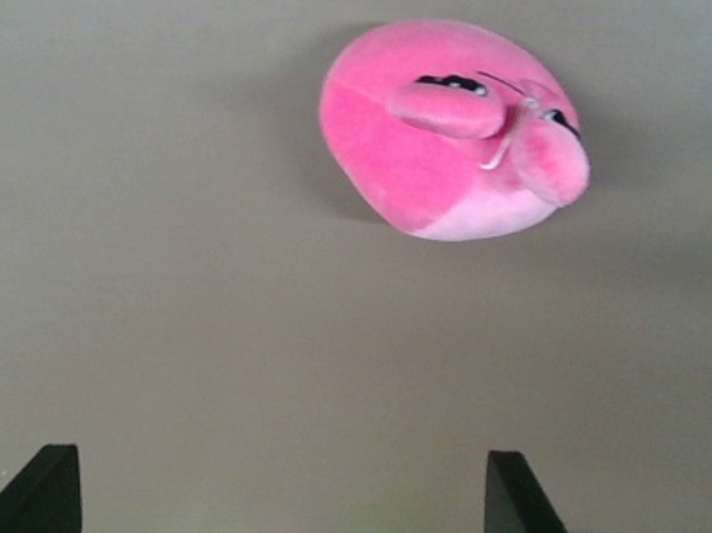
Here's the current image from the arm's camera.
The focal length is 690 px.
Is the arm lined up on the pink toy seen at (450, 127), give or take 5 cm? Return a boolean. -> False
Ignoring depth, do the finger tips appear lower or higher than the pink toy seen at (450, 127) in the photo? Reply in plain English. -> In the photo, the finger tips appear lower than the pink toy seen at (450, 127).
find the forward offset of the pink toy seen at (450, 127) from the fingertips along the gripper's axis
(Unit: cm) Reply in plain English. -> The forward distance from the fingertips along the tool axis to the pink toy seen at (450, 127) is 20.5 cm.
